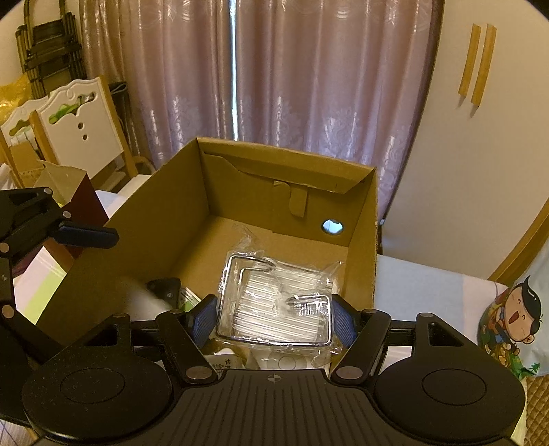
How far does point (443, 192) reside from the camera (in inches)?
23.47

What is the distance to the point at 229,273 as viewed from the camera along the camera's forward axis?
0.496 feet

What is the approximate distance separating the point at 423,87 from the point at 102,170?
134.6 centimetres

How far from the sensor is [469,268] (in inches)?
15.89

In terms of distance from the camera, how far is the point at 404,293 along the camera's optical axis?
287 millimetres

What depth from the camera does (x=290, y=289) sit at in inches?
5.80

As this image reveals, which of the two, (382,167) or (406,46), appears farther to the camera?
(382,167)

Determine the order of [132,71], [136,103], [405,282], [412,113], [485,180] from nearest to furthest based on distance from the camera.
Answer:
[405,282], [485,180], [412,113], [132,71], [136,103]

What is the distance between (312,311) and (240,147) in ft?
0.655

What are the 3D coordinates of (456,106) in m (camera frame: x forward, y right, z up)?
(0.505, 0.503, 0.360)

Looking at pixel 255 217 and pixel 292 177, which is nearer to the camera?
pixel 292 177

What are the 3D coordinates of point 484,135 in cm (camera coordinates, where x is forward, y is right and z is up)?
(37.8, 44.9, 22.0)

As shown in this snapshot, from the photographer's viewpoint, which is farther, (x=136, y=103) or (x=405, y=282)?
(x=136, y=103)

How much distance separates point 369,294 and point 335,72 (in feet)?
3.301

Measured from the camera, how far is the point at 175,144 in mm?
1262

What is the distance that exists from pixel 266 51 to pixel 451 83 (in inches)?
28.79

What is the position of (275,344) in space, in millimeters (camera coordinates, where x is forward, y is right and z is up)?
(127, 0, -56)

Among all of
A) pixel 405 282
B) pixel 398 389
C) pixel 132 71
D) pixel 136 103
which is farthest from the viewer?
pixel 136 103

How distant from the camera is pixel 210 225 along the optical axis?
0.354 m

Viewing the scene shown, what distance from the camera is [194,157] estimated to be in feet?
0.937

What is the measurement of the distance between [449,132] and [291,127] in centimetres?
70.3

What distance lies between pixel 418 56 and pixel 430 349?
1033 mm

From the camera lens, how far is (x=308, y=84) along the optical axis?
0.941m
